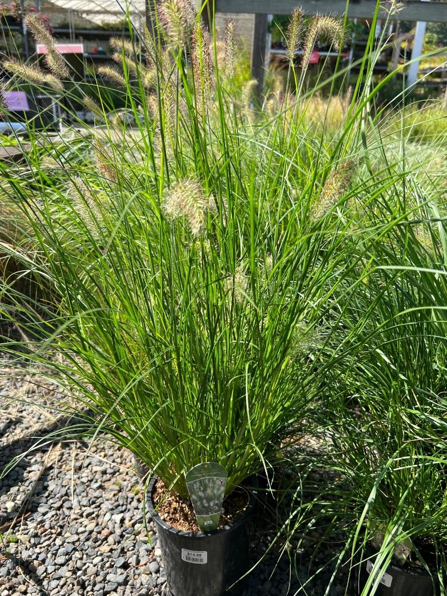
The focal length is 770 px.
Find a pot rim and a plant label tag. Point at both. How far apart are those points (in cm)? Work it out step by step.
Pot rim: pixel (197, 533), depth ≈ 138.3 cm
Plant label tag: pixel (206, 492), depth ≈ 133.3 cm
Offset in the image plane ≈ 8.7 cm
Depth offset = 138.3 − 133.3 = 5.0 cm
Distance = √(offset in the image plane² + depth offset²) = √(8.7² + 5.0²) = 10.0 cm
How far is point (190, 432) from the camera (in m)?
1.386
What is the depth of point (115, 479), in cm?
181.3
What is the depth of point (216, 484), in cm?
133.1
